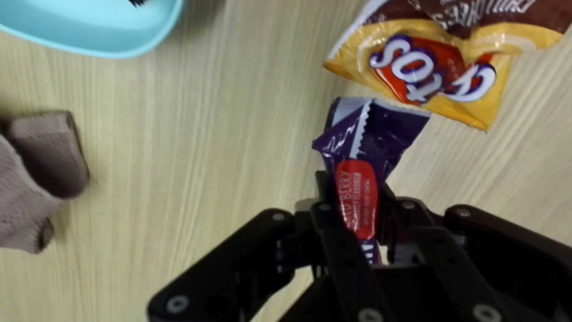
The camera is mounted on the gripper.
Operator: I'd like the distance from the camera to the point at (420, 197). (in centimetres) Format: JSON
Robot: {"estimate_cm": 26.9}
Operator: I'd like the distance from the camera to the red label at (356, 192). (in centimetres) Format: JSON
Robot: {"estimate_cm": 13.9}
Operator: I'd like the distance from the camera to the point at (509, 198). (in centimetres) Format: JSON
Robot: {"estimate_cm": 25.6}
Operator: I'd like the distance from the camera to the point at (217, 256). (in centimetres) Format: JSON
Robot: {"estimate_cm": 10.0}
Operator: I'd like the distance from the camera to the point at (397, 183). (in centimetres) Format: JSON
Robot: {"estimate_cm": 26.8}
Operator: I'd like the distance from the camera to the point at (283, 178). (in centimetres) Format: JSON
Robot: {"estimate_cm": 28.8}
